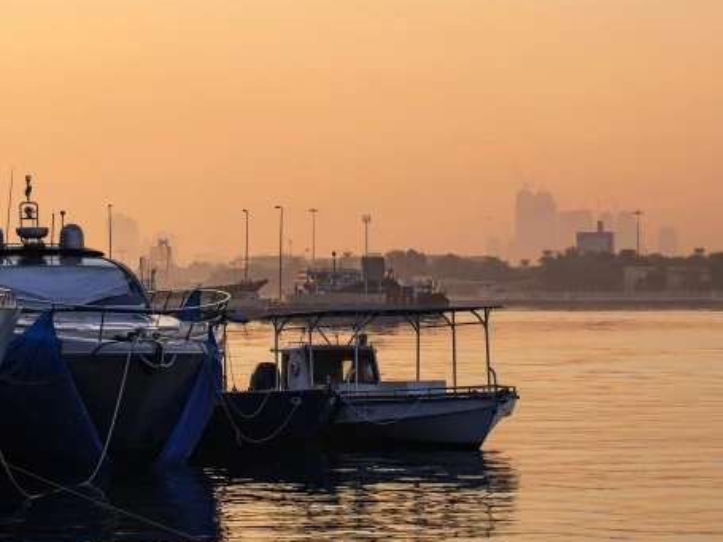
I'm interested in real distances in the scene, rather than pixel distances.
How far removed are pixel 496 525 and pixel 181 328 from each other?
33.1 ft

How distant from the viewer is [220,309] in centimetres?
4032

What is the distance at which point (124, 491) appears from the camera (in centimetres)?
3621

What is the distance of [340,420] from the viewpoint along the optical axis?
153 ft

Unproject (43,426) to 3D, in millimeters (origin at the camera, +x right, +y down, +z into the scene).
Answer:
(-6089, 2986, 36721)

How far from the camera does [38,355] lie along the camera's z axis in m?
35.8

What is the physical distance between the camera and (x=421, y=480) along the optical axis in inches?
1553

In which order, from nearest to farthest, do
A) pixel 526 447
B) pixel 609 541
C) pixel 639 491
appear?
pixel 609 541 → pixel 639 491 → pixel 526 447

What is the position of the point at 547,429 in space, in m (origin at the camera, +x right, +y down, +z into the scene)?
(5.16, 4.41, 53.74)

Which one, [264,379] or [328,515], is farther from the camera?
[264,379]

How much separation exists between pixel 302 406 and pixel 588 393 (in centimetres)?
2802

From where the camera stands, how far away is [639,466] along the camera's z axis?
42762 millimetres

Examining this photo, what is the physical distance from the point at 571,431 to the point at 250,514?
2098cm

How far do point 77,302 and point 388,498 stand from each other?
9.13 m

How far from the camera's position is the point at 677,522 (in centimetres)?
3253

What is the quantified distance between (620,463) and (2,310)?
57.0ft

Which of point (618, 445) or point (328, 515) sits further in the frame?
point (618, 445)

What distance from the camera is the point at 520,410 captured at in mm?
61492

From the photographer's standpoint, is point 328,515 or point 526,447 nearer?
point 328,515

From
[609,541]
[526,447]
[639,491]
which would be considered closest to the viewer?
[609,541]

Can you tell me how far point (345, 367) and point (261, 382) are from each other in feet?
7.59

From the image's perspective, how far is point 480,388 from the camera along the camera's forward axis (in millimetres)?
47619

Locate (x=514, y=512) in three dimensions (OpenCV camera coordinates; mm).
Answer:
(2674, 4238, 33971)
